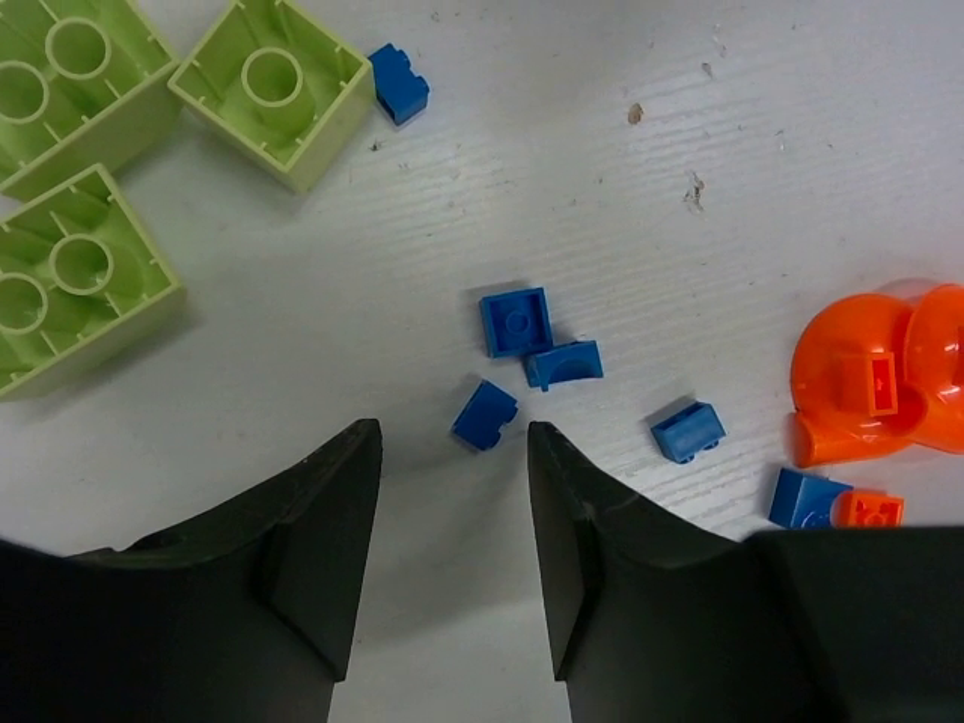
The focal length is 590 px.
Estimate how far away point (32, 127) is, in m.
0.12
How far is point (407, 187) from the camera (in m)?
0.15
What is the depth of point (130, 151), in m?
0.14
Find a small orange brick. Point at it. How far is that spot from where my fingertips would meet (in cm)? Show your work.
Where the fingertips would meet: at (462, 434), depth ≈ 14.9 cm
Small orange brick: at (871, 509), depth ≈ 16.8 cm
Forward = object depth − fingertip depth = 16.8 − 14.9 = 1.9 cm
Right of the fingertips ≈ 11.7 cm
Down from the fingertips ≈ 2.4 cm
Distance = √(forward² + right² + down²) = √(1.9² + 11.7² + 2.4²) = 12.1 cm
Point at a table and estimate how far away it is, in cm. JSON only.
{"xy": [844, 151], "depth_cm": 16.6}
